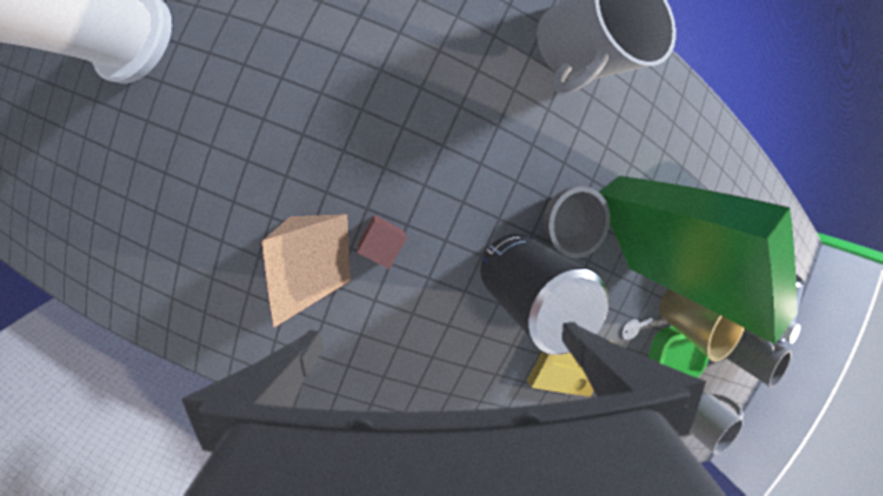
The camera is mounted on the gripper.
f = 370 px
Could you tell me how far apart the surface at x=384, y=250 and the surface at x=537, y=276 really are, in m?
approximately 0.125 meters

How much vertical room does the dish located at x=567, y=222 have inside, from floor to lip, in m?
approximately 0.026 meters

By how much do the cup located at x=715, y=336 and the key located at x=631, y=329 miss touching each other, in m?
approximately 0.015 meters

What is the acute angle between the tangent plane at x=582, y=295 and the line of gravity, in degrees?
approximately 90 deg

